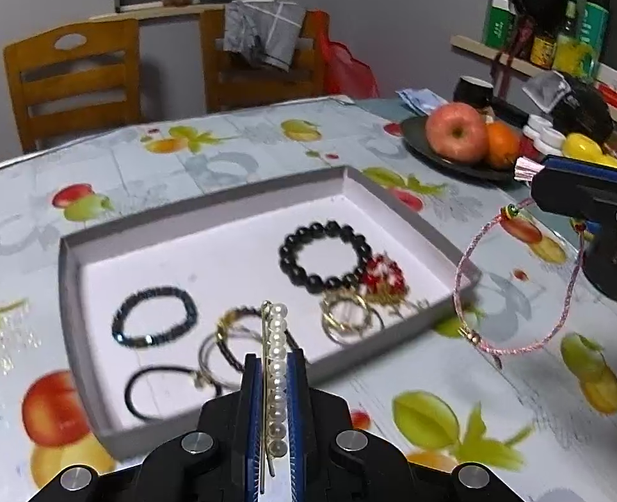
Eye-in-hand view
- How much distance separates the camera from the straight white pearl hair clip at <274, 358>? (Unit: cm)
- Around 13.0 cm.
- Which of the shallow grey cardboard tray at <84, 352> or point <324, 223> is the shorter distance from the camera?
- The shallow grey cardboard tray at <84, 352>.
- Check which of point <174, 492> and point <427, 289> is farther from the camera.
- Point <427, 289>.
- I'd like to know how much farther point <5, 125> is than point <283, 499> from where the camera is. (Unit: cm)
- Around 77.6 cm.
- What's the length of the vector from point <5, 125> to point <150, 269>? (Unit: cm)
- Around 115.4 cm.
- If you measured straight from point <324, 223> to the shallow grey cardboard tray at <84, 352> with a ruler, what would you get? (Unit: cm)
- Around 24.8 cm.
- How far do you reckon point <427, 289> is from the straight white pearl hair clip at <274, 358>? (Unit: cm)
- Around 22.7 cm.
